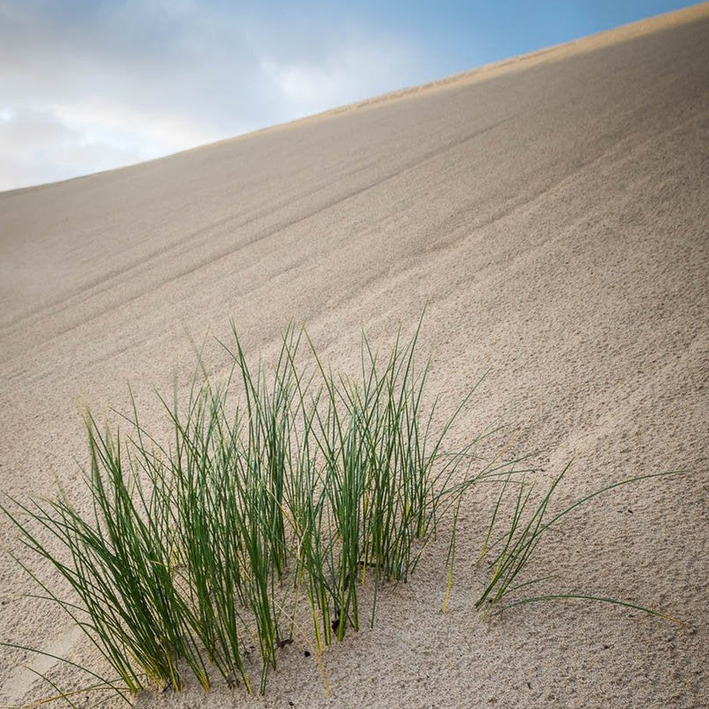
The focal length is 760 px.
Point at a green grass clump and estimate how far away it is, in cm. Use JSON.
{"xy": [273, 515], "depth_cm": 97.9}
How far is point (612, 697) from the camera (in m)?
0.829
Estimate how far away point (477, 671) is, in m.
0.885
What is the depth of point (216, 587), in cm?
91.5
